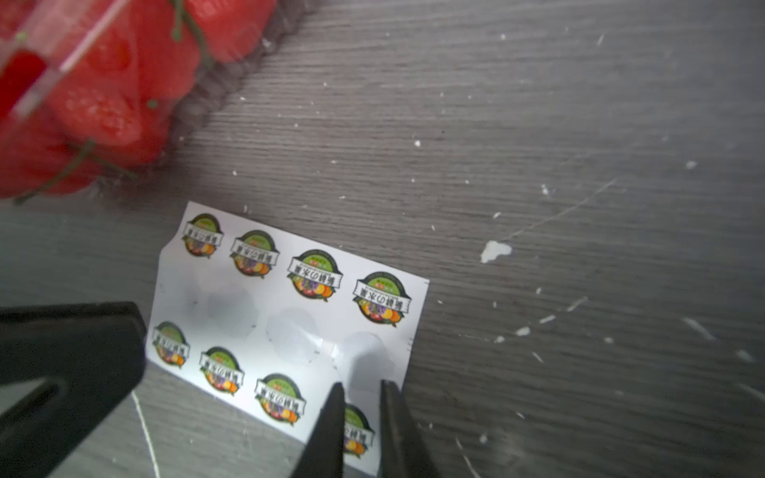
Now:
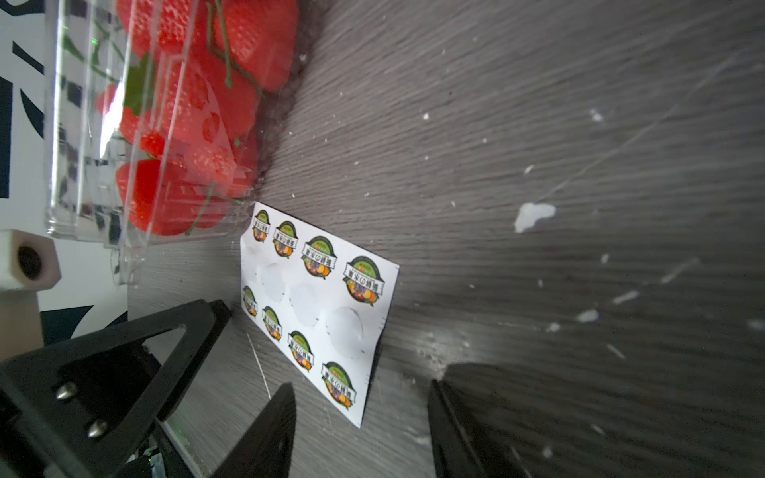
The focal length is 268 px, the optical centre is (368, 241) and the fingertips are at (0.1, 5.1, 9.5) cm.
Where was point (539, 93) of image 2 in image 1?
[511, 160]
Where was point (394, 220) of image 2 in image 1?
[370, 230]
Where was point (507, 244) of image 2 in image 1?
[473, 270]
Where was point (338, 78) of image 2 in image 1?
[324, 66]
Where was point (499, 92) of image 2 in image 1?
[483, 148]
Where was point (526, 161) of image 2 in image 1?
[496, 208]
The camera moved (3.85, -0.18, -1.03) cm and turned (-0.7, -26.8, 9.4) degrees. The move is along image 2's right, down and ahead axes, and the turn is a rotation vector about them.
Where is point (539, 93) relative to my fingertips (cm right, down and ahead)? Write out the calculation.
Same point in image 1: (511, 160)
Lens distortion: small
With the camera's turn undone = (511, 160) rotated by (0.7, 26.8, -9.4) degrees = (720, 67)
Shift in x = 720 − 539 = 181 px
Pixels from centre = 720 − 368 = 352 px
Depth = (focal length × move right − pixels from centre × move ahead) ÷ shift = (268 × 3.85 − 352 × (-1.03)) ÷ 181 = (1031.8 − (-362.56)) ÷ 181 = 1394.36 ÷ 181 = 7.7 cm
Right of the camera ≈ 4.9 cm
Down from the camera ≈ -4.0 cm
From the fingertips = (right, down, depth) − fingertips = (4.9, -4.0, 7.7) − (0.1, 5.1, 9.5) = (4.8, -9.1, -1.8) cm
Would the fingertips close on that exact spot? no
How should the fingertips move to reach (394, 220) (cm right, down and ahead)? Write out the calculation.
Same point in image 1: (370, 230)
Lens distortion: small
With the camera's turn undone = (370, 230) rotated by (0.7, 26.8, -9.4) degrees = (503, 214)
Shift in x = 503 − 394 = 109 px
Pixels from centre = 503 − 368 = 135 px
Depth = (focal length × move right − pixels from centre × move ahead) ÷ shift = (268 × 3.85 − 135 × (-1.03)) ÷ 109 = (1031.8 − (-139.05)) ÷ 109 = 1170.85 ÷ 109 = 10.7 cm
Right of the camera = (x − centre x) × depth ÷ focal length = (394 − 368) × 10.7 ÷ 268 = 1.0 cm
Down from the camera = (y − centre y) × depth ÷ focal length = (220 − 241) × 10.7 ÷ 268 = -0.8 cm
From the fingertips = (right, down, depth) − fingertips = (1.0, -0.8, 10.7) − (0.1, 5.1, 9.5) = (0.9, -5.9, 1.2) cm
Would the fingertips close on that exact spot? no
